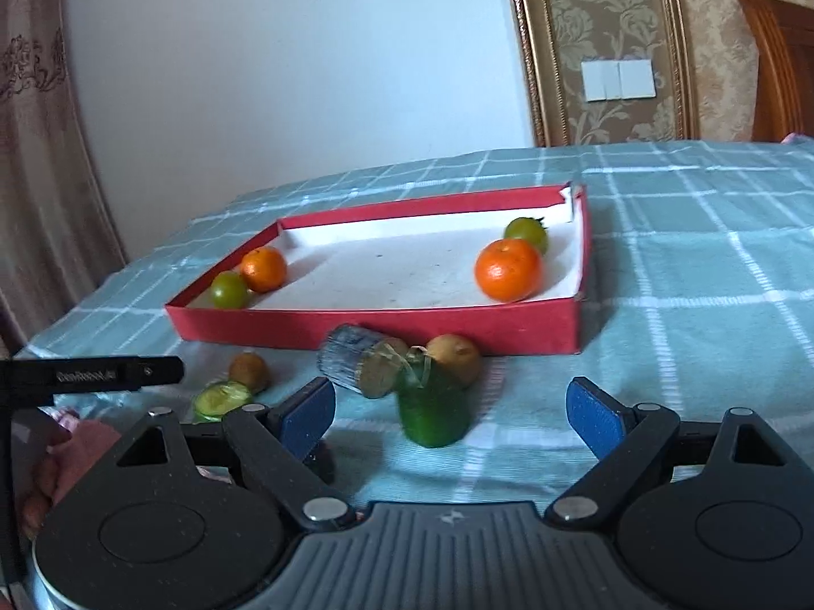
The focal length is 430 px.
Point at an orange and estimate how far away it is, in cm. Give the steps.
Position in the image: (507, 268)
Endpoints: (474, 270), (543, 270)
Size in the image = 543 - 474 = 69 px
Physical size: about 4.3 cm
Distance = focal length * physical size / size in the image = 430 * 4.3 / 69 = 26.8 cm
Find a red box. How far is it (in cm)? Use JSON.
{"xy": [333, 250], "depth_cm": 41.1}
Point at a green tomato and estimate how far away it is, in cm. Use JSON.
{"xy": [229, 291], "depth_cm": 31.7}
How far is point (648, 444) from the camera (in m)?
0.074
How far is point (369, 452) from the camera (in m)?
0.181
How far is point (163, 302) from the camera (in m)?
0.395
